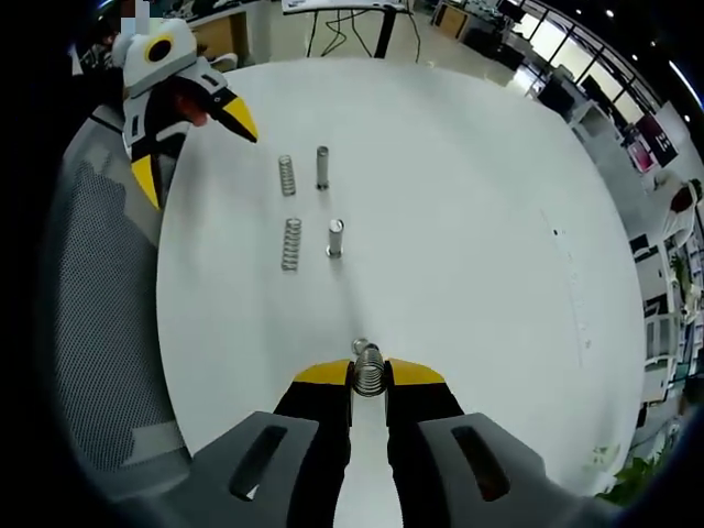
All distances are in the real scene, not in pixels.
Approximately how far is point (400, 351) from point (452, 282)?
0.09 m

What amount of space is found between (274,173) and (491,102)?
53.7 centimetres

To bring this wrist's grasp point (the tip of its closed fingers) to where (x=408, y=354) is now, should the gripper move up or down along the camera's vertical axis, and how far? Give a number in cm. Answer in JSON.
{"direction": "down", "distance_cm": 2.8}

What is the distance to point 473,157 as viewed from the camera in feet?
1.04

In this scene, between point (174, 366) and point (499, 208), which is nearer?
point (174, 366)

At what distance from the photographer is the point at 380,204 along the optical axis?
25.8 cm

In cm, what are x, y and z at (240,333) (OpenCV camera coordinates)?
(-11.4, 7.0, 19.2)

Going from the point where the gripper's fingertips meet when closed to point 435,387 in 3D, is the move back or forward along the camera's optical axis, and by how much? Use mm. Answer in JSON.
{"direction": "back", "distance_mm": 50}

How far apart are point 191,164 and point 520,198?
1.661ft

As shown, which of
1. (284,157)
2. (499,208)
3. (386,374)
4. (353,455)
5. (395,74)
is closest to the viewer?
(386,374)

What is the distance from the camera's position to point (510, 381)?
209 mm

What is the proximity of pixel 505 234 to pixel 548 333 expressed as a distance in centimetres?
15.7

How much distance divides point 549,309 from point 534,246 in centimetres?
9.6

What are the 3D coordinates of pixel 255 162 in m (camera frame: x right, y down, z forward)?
(-0.134, -0.125, 0.257)

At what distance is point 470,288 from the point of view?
0.787 ft

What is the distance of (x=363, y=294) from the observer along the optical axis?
8.73 inches

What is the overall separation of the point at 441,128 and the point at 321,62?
310 mm

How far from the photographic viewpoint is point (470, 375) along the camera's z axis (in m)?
0.21

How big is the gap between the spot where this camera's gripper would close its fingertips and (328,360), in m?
0.08

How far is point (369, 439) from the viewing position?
174 mm

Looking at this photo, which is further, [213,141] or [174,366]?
[213,141]

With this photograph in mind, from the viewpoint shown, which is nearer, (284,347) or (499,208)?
(284,347)

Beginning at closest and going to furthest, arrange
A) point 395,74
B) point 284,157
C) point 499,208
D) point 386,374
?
point 386,374 < point 284,157 < point 499,208 < point 395,74

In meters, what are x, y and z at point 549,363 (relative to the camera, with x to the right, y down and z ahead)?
(0.264, 0.145, 0.222)

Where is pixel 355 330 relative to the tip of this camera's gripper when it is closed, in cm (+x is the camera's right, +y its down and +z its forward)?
(-0.9, 0.3, 8.4)

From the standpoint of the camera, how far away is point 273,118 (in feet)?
0.94

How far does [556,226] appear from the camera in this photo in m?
0.31
